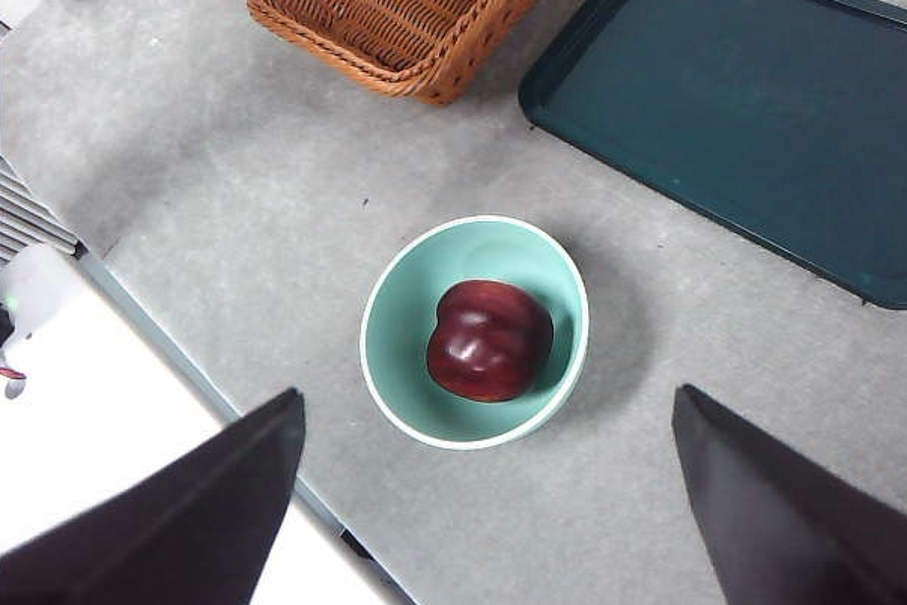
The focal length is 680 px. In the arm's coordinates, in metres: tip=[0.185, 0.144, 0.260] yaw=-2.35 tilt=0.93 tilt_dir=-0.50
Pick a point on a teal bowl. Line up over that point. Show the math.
Teal bowl: at (479, 247)
Spot straight below the gripper: (659, 542)
Error right in the picture ≈ -0.075 m
Error up in the picture ≈ 0.144 m
Picture right, in the arm's axes = (cos(yaw), sin(yaw)) = (cos(-2.35), sin(-2.35)) = (-0.703, -0.711)
Picture up, in the arm's axes = (-sin(yaw), cos(yaw)) = (0.711, -0.703)
Move = error right × picture right + error up × picture up = -0.075 × (-0.703, -0.711) + 0.144 × (0.711, -0.703) = (0.155, -0.048) m
Target = tip + move = (0.185, 0.144) + (0.155, -0.048) = (0.340, 0.096) m
Length of the move = √(0.155² + (-0.048)²) = 0.162 m
Lined up before the move (within 0.02 m)? 0.162 ≥ 0.02, so no
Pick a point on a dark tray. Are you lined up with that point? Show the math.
Dark tray: at (782, 101)
Spot straight below the gripper: (659, 542)
Error right in the picture ≈ 0.096 m
Error up in the picture ≈ 0.230 m
Picture right, in the arm's axes = (cos(yaw), sin(yaw)) = (cos(-2.35), sin(-2.35)) = (-0.703, -0.711)
Picture up, in the arm's axes = (-sin(yaw), cos(yaw)) = (0.711, -0.703)
Move = error right × picture right + error up × picture up = 0.096 × (-0.703, -0.711) + 0.230 × (0.711, -0.703) = (0.096, -0.230) m
Target = tip + move = (0.185, 0.144) + (0.096, -0.230) = (0.281, -0.086) m
Length of the move = √(0.096² + (-0.230)²) = 0.249 m
Lined up (within 0.02 m)? 0.249 ≥ 0.02, so no
